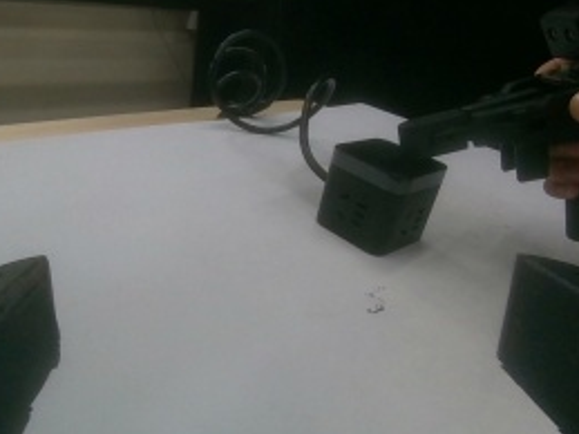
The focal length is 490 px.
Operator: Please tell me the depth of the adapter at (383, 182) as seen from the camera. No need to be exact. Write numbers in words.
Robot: two hundred ninety-seven millimetres
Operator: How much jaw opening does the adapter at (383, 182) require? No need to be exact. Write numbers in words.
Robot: seventy-four millimetres
